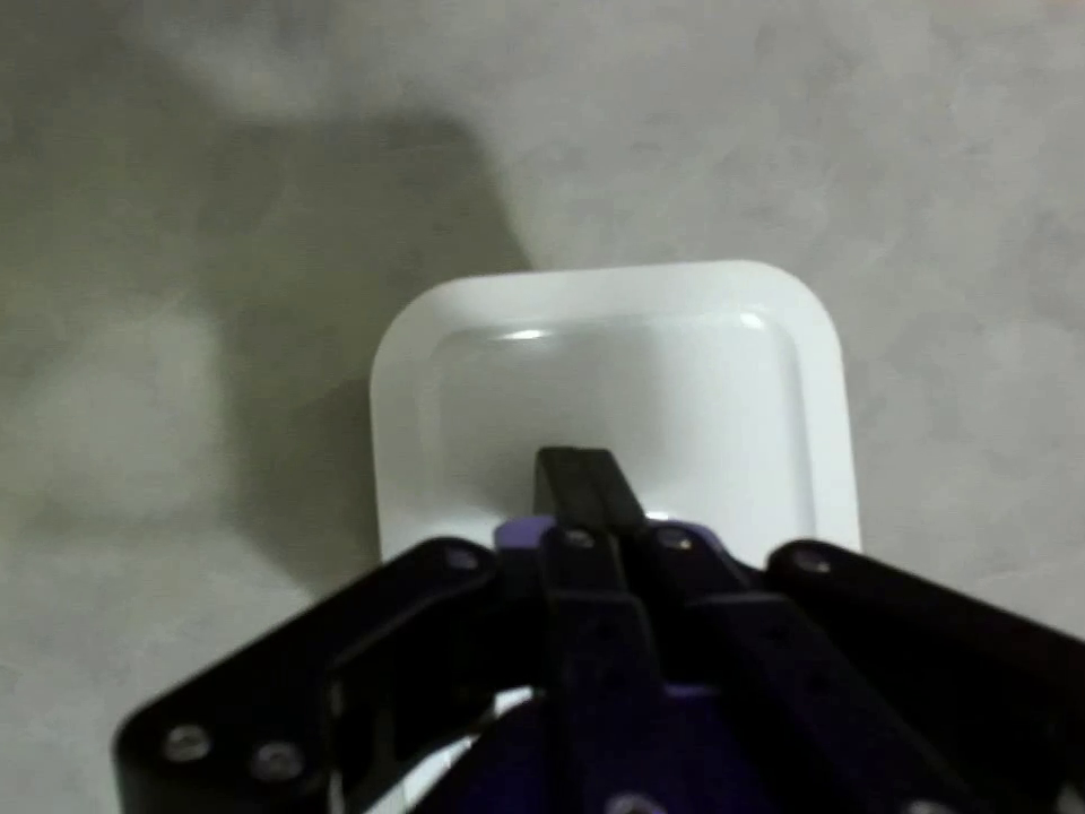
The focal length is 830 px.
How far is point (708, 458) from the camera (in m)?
0.19
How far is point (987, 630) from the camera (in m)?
0.10
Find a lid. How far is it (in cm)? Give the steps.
Pixel: (728, 396)
Edge pixels: (372, 435), (848, 407)
Apparent span = sqrt((848 - 372)^2 + (435 - 407)^2) = 477 px
Actual span ≈ 10.7 cm
Distance from the camera = focal length * actual span / apparent span = 830 * 10.7 / 477 = 18.6 cm
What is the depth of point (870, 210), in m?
0.36
